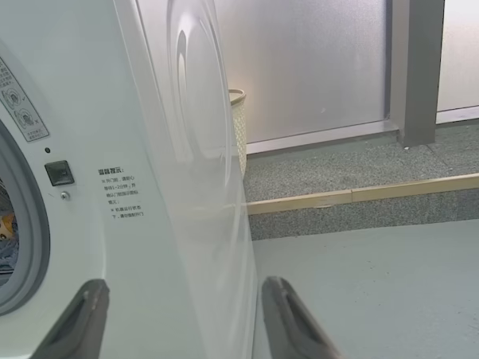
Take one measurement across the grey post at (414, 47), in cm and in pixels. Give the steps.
Physical size ≈ 13.3 cm
Edge pixels: (388, 47), (441, 47)
Size in pixels = 441 - 388 = 53 px
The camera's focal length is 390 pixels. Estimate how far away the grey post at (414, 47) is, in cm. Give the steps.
Distance from the camera = focal length × physical size / size in pixels = 390 × 13.3 / 53 = 97.9 cm
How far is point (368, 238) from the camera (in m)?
0.98
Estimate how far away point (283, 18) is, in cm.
109.3
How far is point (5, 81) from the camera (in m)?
0.33
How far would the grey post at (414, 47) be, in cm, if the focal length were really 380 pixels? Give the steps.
Distance from the camera = focal length × physical size / size in pixels = 380 × 13.3 / 53 = 95.4 cm
